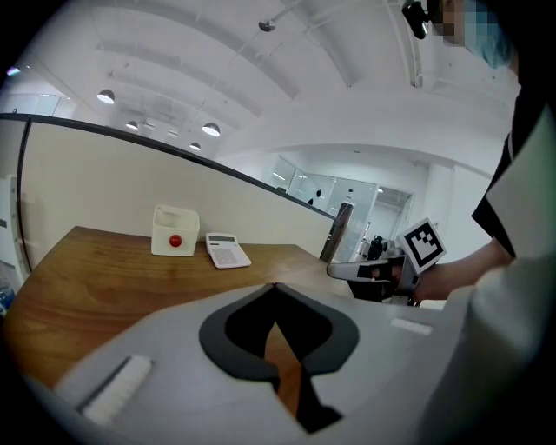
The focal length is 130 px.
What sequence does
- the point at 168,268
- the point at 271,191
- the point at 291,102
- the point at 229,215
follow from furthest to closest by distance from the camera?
the point at 291,102 → the point at 271,191 → the point at 229,215 → the point at 168,268

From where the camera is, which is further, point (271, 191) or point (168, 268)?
point (271, 191)

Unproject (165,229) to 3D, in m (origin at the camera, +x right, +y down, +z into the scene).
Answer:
(-0.264, 0.022, 0.255)

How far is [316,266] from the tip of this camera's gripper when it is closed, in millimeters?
538

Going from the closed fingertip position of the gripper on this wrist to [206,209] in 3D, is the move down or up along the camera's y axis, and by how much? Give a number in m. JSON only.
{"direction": "up", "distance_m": 0.092}

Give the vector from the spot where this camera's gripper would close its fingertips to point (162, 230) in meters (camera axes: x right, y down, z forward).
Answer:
(-0.278, -0.030, 0.139)

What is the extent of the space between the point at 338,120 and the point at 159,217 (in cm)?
297.7

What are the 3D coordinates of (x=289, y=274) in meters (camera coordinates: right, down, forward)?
(0.043, 0.188, 0.438)

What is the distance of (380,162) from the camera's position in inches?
106.13

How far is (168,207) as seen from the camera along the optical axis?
317 mm

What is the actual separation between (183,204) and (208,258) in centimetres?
18.2

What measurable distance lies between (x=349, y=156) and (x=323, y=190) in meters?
1.193

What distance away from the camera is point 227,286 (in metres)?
0.276

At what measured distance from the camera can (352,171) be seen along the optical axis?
3189mm

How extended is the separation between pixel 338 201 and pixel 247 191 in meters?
3.424

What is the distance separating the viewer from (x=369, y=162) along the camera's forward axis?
282.9 centimetres

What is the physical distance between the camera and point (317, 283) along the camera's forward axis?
0.427 metres

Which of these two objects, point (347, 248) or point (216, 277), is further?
point (347, 248)

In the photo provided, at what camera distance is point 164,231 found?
25.4 cm

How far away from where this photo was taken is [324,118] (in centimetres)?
217.9

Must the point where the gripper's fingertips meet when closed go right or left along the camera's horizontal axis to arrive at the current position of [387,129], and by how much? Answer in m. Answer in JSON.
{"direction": "right", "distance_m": 1.816}

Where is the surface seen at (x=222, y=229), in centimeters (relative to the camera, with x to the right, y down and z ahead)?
(-20.5, 3.5, 47.0)

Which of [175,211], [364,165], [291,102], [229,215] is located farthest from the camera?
[364,165]

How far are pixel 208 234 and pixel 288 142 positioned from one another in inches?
118.17

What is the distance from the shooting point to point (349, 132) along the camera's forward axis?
1941 mm

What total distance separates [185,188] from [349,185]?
3767 mm
